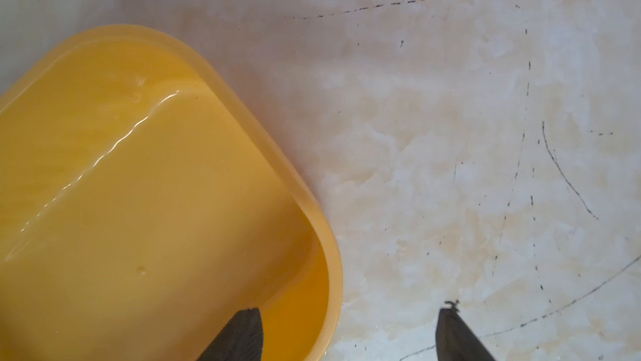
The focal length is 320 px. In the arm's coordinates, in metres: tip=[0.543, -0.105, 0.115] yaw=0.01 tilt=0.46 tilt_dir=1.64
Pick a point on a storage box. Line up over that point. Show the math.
Storage box: at (333, 252)
Where the gripper would land: (343, 283)
Error right in the image: about -0.004 m
Error up in the image: about 0.012 m
Image right, in the arm's axes = (cos(yaw), sin(yaw)) = (cos(0.01), sin(0.01)) = (1.000, 0.010)
Image up, in the arm's axes = (-sin(yaw), cos(yaw)) = (-0.010, 1.000)
Move = error right * image right + error up * image up = -0.004 * (1.000, 0.010) + 0.012 * (-0.010, 1.000) = (-0.004, 0.012) m
Target = tip + move = (0.543, -0.105) + (-0.004, 0.012) = (0.539, -0.093) m
Distance to move = sqrt((-0.004)^2 + 0.012^2) = 0.013 m
Lined up already (within 0.02 m)? 0.013 < 0.02, so yes
